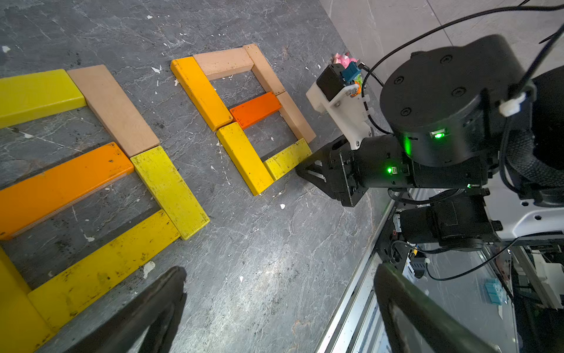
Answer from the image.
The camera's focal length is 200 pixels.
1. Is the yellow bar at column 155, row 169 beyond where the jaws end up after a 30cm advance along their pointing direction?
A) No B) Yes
A) No
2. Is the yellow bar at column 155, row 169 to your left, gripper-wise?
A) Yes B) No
A) Yes
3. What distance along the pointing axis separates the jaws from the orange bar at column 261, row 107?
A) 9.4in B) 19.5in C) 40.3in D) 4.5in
A) 9.4in
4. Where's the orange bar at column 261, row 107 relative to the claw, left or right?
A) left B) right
A) left
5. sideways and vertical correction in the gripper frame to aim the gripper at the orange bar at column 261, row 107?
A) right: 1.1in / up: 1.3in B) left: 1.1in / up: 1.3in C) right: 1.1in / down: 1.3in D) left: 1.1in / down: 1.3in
B) left: 1.1in / up: 1.3in
